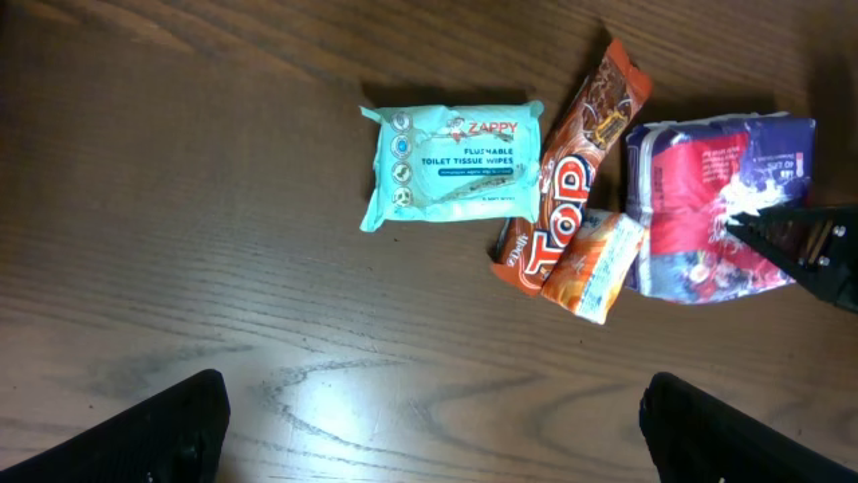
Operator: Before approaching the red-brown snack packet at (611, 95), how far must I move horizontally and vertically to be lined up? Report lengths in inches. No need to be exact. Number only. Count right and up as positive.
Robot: (+5, +1)
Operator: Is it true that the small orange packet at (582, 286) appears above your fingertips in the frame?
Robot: yes
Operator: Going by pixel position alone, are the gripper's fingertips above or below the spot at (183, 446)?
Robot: above
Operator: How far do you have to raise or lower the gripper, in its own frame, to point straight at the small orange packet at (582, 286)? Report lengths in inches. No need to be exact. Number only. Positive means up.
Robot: -3
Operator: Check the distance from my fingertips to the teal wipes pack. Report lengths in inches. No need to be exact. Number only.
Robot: 8
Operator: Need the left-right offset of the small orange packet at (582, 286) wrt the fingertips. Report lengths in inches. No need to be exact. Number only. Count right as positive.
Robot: +4
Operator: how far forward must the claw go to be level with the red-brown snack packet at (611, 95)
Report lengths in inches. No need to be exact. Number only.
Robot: 9
